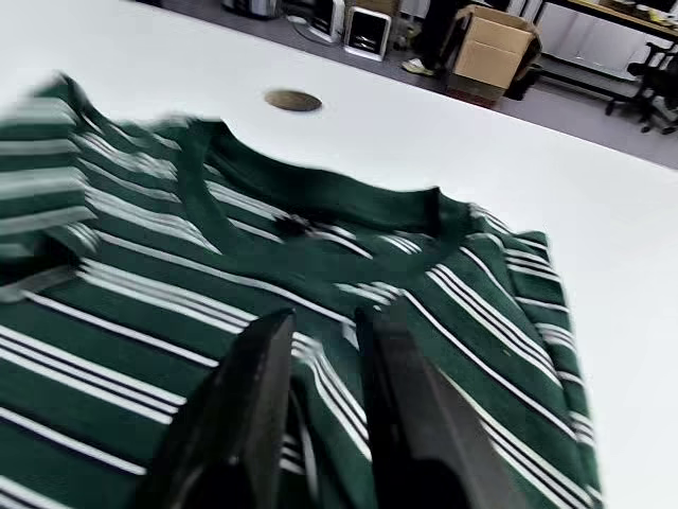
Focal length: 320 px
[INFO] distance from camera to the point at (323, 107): 31.1 cm
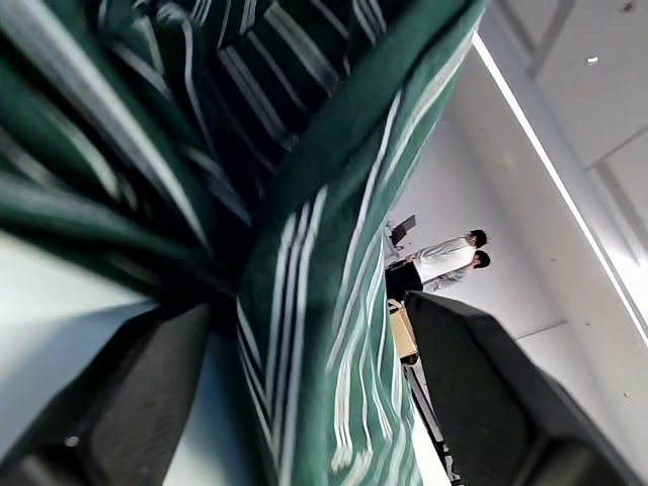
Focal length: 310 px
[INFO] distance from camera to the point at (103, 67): 8.7 cm
